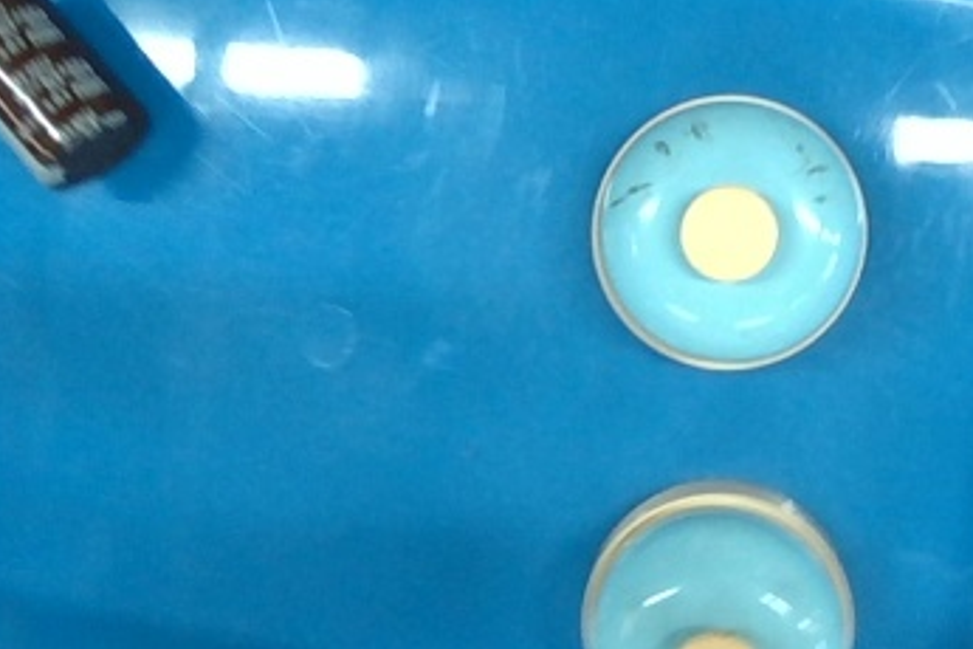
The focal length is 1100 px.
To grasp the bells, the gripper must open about 0.06 metres.
